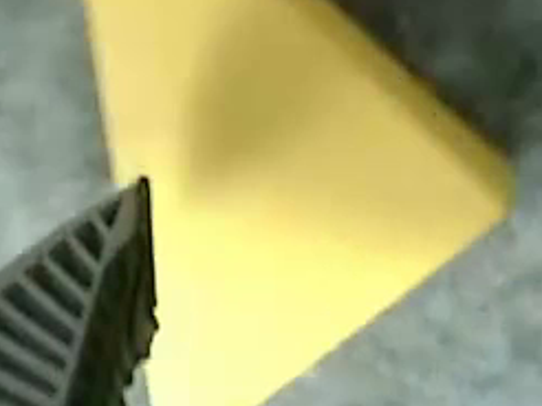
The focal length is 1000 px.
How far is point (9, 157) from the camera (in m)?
0.136
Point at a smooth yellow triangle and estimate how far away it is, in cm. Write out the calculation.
Position in the image: (316, 182)
Edges: (106, 134), (417, 82)
Apparent span = √((417 − 106)² + (134 − 82)²) = 315 px
True span ≈ 3.9 cm
Distance = focal length × true span ÷ apparent span = 1000 × 3.9 ÷ 315 = 12.4 cm
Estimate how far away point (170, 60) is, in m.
0.117
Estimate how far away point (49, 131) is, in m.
0.133
